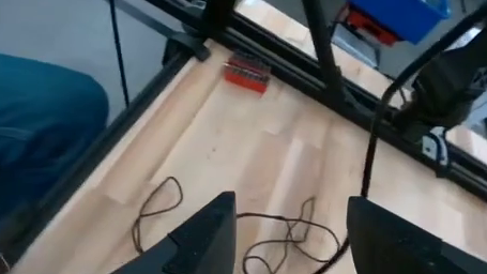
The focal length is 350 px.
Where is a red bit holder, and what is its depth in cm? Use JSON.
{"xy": [246, 71], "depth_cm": 51.2}
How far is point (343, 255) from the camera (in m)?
0.419
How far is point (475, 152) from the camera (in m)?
0.674
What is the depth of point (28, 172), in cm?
52.4
